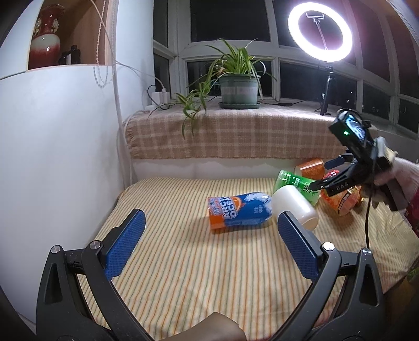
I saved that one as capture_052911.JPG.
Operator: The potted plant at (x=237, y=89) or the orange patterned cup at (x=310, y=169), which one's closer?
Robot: Closer: the orange patterned cup
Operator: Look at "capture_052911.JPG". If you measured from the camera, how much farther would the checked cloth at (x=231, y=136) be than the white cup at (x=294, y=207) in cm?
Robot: 18.5 cm farther.
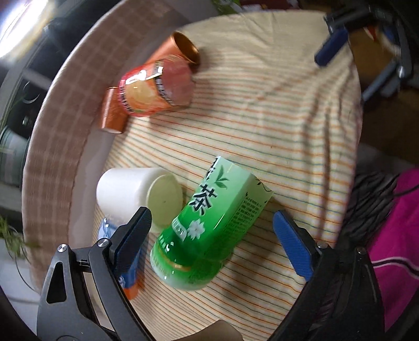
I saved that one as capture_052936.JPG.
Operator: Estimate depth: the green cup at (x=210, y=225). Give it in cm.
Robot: Close to 11.1 cm.
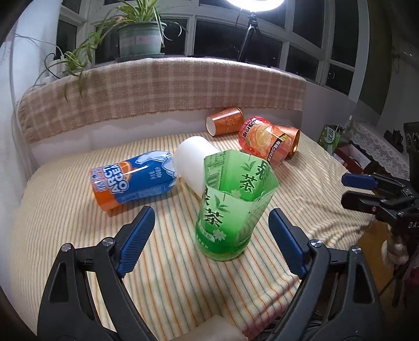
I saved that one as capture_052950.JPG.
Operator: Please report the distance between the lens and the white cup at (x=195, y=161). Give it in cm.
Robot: Close to 22.1 cm.
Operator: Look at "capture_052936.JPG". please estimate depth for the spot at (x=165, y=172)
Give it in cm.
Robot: Around 16.5 cm.
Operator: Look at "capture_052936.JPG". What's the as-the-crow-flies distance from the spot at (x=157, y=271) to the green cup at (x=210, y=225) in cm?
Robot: My estimate is 6.5 cm.
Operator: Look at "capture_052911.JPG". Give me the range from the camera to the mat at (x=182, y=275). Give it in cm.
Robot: About 21.7 cm from the camera.
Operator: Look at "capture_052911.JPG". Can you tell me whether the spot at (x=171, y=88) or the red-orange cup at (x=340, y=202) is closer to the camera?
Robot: It looks like the red-orange cup at (x=340, y=202) is nearer.
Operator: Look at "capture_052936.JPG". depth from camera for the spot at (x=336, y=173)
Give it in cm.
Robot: Roughly 12.1 cm.
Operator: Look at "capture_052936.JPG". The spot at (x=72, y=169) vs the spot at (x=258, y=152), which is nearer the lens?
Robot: The spot at (x=258, y=152) is closer to the camera.
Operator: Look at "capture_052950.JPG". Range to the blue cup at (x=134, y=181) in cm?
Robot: Around 19.6 cm.
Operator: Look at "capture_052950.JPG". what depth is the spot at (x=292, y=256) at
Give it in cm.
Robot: Around 7.0 cm.
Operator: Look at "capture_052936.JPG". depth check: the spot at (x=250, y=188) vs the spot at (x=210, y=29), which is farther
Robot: The spot at (x=210, y=29) is more distant.
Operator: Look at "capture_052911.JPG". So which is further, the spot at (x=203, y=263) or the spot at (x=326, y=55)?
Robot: The spot at (x=326, y=55), I'd say.
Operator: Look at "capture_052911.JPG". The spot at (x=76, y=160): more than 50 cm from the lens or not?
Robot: No
